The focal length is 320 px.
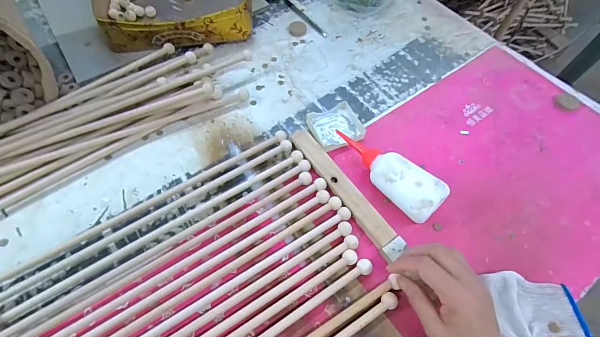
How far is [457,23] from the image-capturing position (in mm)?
651

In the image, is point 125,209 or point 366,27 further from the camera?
point 366,27

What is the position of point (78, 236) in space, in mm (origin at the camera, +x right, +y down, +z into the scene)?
(-295, 90, 422)

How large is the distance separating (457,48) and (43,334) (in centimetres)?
77.5

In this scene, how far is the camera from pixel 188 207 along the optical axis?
44.5 centimetres

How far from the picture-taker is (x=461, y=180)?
47.2cm

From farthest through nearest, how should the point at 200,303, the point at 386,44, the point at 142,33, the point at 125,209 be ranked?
the point at 386,44
the point at 142,33
the point at 125,209
the point at 200,303

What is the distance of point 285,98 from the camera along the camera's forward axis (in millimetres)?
551

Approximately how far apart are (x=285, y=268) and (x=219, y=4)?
54.1 centimetres

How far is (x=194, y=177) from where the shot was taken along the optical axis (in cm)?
47.0

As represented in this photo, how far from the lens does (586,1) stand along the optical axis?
1338 mm

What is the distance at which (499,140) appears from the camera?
50.8 cm

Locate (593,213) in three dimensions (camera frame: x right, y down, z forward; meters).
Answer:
(0.411, 0.064, 0.443)

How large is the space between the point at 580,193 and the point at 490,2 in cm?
86.9

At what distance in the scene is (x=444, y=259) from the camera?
0.333m

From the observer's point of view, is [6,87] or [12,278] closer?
[12,278]

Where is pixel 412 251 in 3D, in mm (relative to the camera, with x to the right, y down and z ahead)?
(129, 95, 362)

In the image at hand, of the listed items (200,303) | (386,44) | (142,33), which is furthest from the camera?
(386,44)

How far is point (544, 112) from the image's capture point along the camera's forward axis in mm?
538

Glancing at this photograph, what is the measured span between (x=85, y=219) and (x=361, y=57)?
0.526 metres

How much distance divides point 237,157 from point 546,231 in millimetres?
448

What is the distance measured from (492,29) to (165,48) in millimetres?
1091
